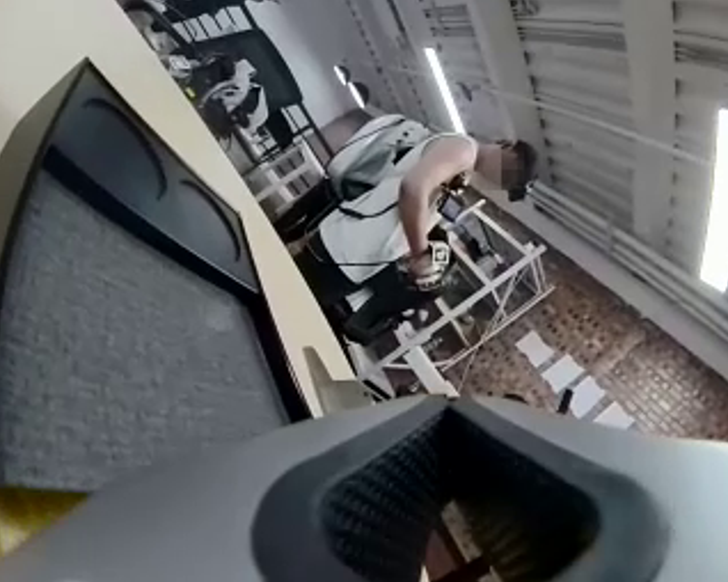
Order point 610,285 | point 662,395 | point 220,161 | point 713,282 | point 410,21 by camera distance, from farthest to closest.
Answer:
point 410,21
point 610,285
point 662,395
point 713,282
point 220,161

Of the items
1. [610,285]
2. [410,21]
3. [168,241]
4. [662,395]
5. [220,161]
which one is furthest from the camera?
[410,21]

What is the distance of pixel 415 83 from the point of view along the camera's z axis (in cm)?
405.6

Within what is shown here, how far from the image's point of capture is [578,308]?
104.19 inches

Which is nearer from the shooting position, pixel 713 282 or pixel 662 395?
pixel 713 282

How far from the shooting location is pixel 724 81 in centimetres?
95.4

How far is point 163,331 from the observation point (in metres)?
0.173

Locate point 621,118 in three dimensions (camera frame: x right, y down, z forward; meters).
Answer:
(1.907, -1.259, 1.884)

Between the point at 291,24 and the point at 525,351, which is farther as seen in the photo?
the point at 291,24

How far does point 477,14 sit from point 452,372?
3124 mm

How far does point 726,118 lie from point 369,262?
153.2cm

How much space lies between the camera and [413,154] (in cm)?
113.9

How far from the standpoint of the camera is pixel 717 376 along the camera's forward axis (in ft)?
5.555

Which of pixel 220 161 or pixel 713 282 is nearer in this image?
pixel 220 161

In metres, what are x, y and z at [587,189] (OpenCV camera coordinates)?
(2.232, -0.979, 2.869)

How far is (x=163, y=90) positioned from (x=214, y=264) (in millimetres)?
466

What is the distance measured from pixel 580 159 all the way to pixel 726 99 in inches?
66.60

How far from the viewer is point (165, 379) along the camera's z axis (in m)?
0.157

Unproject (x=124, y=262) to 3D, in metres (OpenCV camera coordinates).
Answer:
(-0.124, -0.010, 0.168)

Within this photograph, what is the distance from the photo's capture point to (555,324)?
105.74 inches

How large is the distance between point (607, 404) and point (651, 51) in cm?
239.1

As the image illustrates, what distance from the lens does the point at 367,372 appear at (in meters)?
2.586

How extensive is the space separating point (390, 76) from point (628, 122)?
3316 mm
